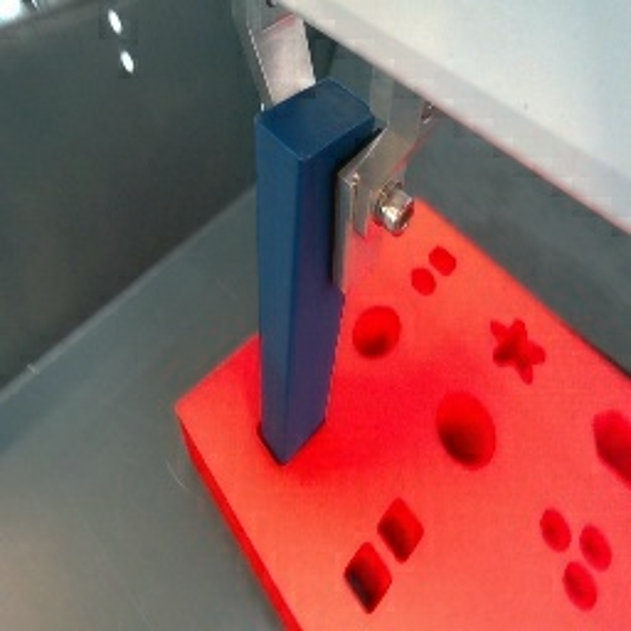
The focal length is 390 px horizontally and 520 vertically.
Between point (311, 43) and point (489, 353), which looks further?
point (311, 43)

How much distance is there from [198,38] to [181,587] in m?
0.29

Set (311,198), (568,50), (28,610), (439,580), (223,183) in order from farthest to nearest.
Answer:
(223,183), (28,610), (439,580), (311,198), (568,50)

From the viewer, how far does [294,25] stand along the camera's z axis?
117 mm

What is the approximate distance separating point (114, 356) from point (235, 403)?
120 millimetres

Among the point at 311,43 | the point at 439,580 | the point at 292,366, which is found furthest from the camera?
the point at 311,43

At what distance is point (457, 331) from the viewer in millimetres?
256

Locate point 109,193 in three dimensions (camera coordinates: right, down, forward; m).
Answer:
(-0.146, -0.067, 0.280)

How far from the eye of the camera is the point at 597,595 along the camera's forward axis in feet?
0.61

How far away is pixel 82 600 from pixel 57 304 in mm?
149

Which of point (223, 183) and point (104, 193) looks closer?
point (104, 193)

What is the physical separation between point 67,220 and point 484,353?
288 mm

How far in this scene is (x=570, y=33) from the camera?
0.06 meters

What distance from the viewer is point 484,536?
0.634 feet

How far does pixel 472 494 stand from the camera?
0.667 feet

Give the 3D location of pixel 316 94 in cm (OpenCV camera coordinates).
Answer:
(0.3, -5.1, 11.7)

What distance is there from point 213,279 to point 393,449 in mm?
187

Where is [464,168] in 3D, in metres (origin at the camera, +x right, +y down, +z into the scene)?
(0.148, -0.104, 0.362)

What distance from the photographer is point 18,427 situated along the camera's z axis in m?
0.25

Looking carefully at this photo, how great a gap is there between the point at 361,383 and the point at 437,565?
0.08 metres

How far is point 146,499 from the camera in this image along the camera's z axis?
23.6 cm

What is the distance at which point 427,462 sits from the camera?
0.21 meters

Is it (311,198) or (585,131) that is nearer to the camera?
(585,131)
